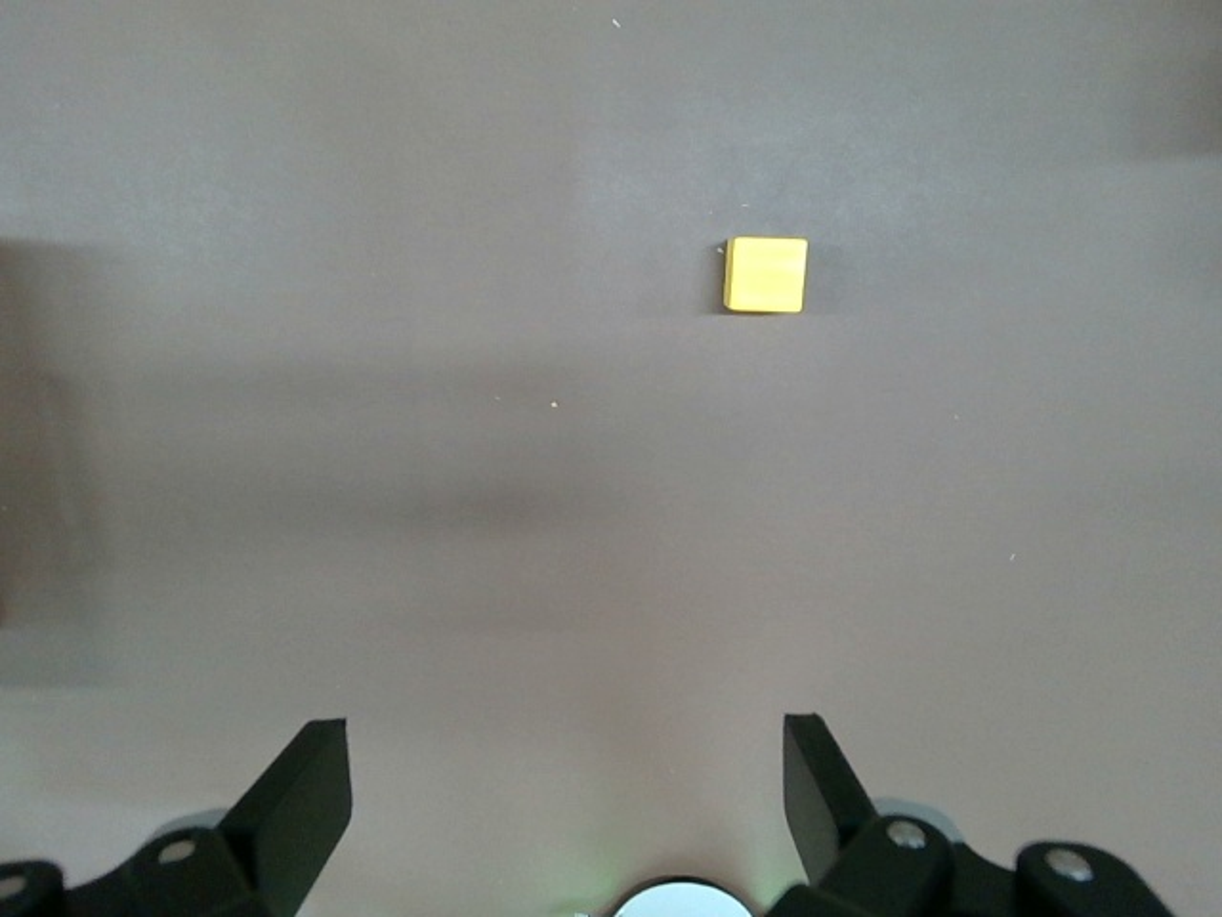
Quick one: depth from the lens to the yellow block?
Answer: 51.2 cm.
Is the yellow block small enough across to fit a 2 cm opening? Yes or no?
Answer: No.
